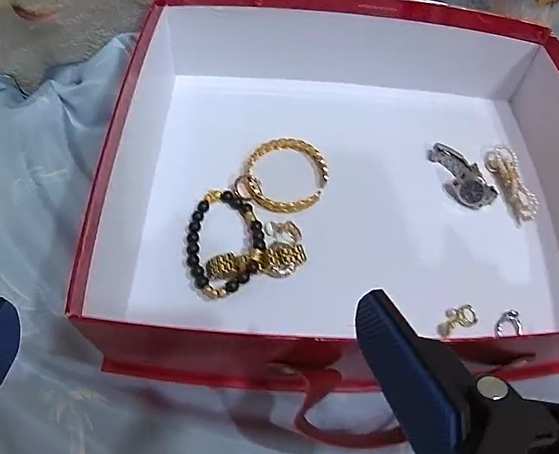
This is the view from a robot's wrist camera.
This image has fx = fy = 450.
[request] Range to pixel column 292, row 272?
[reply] The depth is 27.5cm.
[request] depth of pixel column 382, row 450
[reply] It's 22.2cm away.
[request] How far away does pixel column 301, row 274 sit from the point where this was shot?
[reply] Somewhere near 27.6cm.
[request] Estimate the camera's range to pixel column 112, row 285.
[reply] That's 22.2cm.
